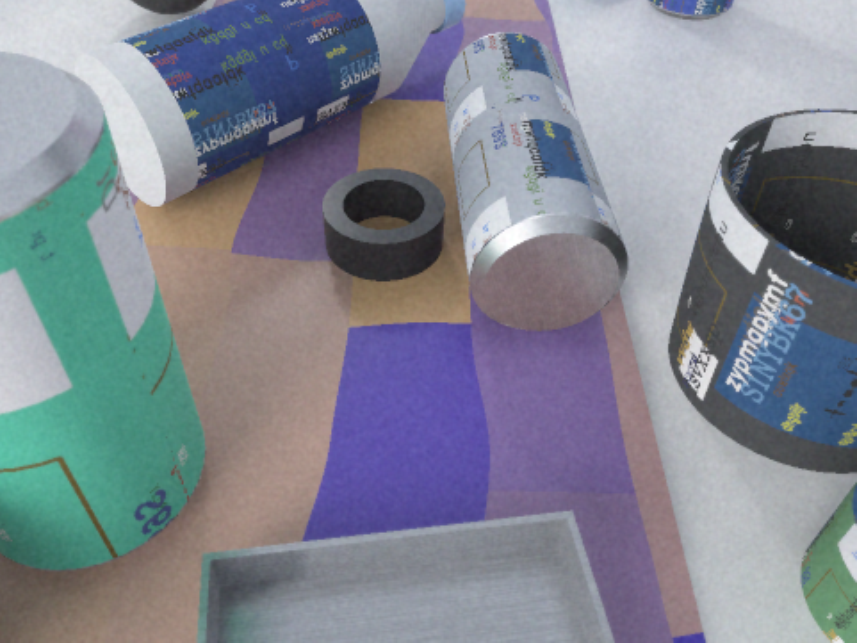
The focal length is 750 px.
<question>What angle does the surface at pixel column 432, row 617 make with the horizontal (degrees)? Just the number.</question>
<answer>0</answer>
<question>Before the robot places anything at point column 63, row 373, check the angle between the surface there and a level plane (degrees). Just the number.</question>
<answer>90</answer>
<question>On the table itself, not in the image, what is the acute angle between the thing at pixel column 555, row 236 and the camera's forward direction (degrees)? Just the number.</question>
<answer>5</answer>
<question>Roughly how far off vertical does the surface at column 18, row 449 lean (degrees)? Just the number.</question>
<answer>0</answer>
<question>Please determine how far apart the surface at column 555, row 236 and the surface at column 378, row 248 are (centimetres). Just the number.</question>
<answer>7</answer>
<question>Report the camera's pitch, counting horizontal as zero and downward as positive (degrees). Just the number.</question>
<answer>46</answer>
